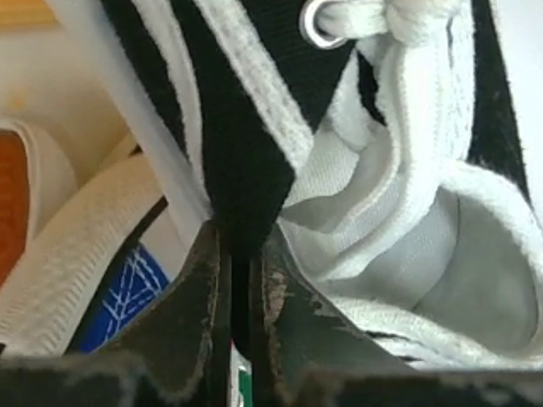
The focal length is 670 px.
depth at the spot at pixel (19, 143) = 237 millimeters
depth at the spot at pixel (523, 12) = 435 millimeters
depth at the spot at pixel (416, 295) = 158 millimeters
